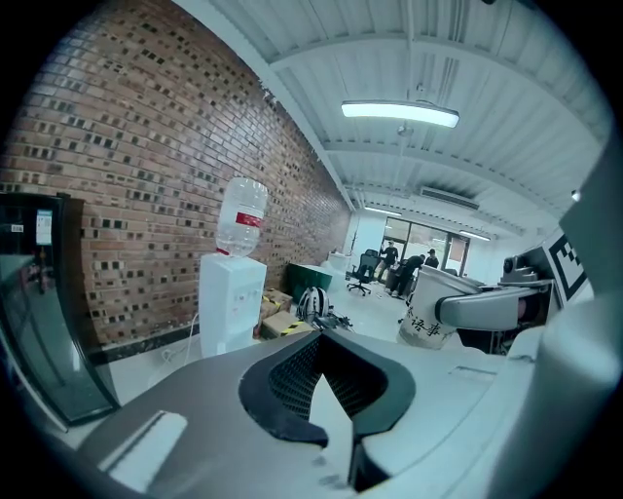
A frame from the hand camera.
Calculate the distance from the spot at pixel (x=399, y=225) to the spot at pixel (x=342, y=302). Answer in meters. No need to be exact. Estimated: 3.9 m.
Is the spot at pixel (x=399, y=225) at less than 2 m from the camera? nope
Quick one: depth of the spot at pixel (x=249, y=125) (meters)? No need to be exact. Maybe 1.0 m.
